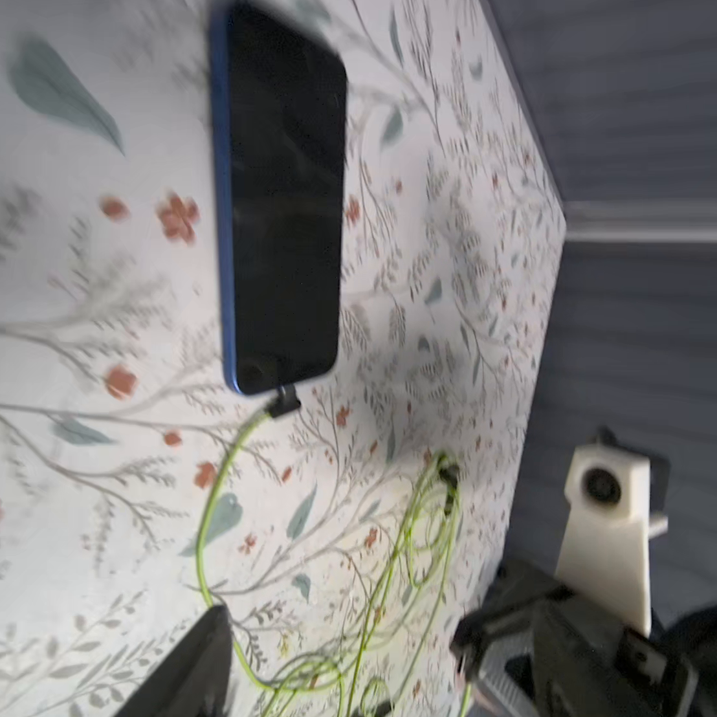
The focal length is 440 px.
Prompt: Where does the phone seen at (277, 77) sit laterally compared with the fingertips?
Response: left by 40 mm

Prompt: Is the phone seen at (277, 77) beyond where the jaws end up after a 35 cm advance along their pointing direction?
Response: no

